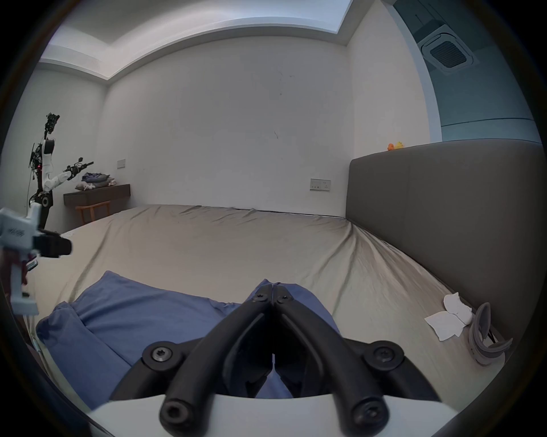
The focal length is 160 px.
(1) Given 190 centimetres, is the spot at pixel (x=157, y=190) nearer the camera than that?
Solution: yes
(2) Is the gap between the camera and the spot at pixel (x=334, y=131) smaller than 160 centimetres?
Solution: yes
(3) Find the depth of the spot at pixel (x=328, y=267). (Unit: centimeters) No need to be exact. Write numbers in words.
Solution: fifty-one centimetres
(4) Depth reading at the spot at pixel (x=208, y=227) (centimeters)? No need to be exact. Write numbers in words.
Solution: eighty-four centimetres
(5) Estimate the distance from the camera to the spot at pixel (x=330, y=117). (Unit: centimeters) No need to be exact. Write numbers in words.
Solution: one hundred fifteen centimetres
